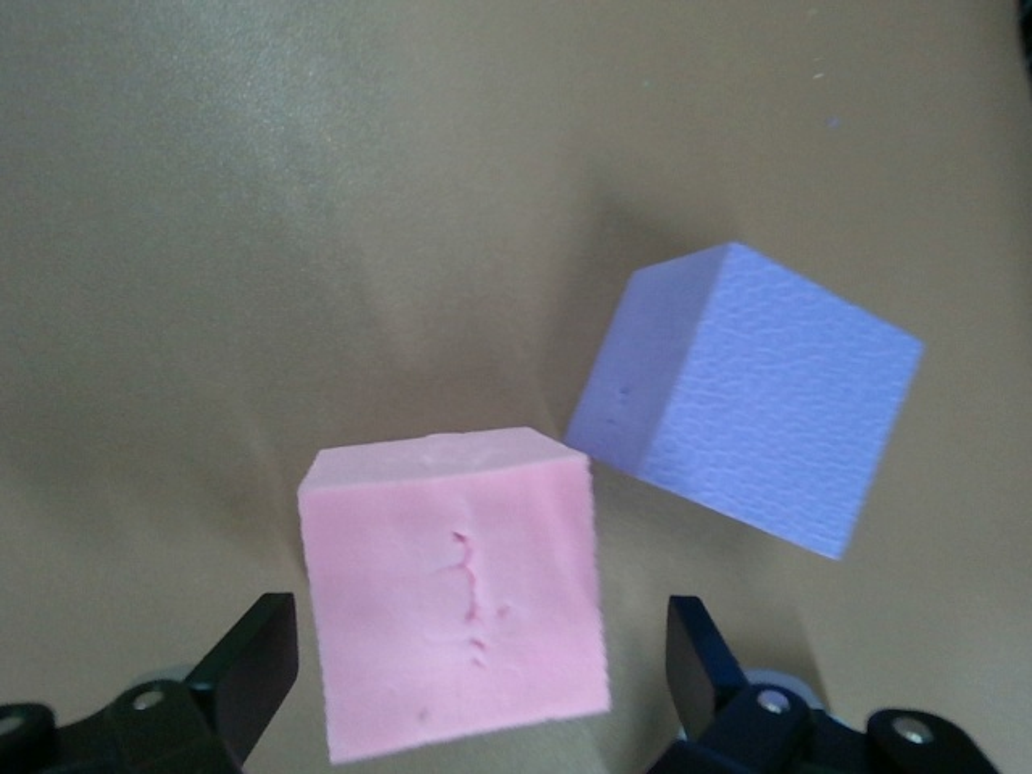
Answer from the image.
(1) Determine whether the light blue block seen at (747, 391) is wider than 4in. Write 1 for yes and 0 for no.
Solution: 0
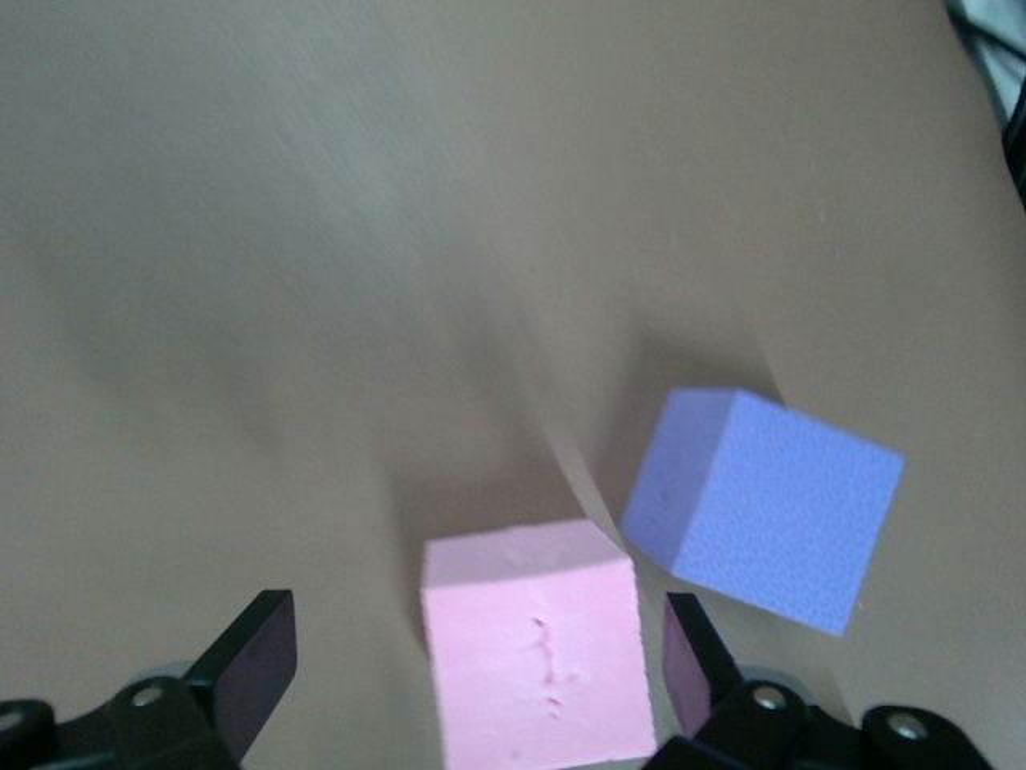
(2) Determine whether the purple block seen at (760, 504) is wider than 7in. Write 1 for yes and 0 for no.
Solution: 0
